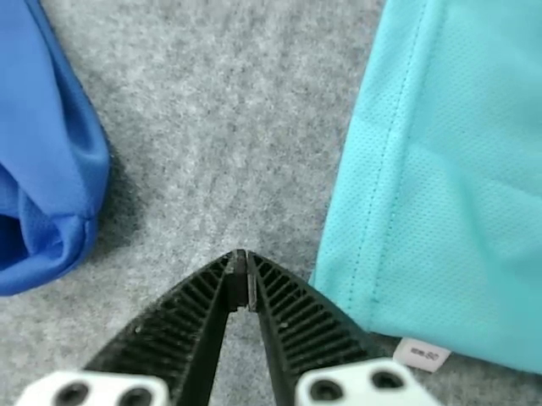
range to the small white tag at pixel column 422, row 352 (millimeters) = 126
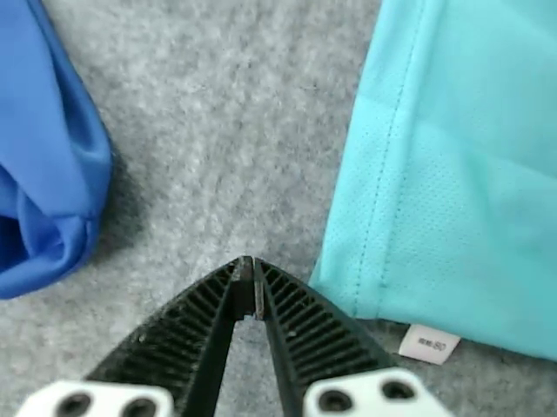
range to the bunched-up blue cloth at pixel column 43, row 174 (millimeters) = 114
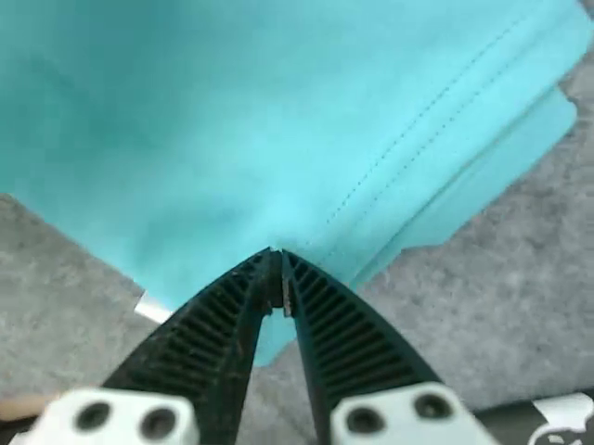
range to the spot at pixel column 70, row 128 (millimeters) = 148
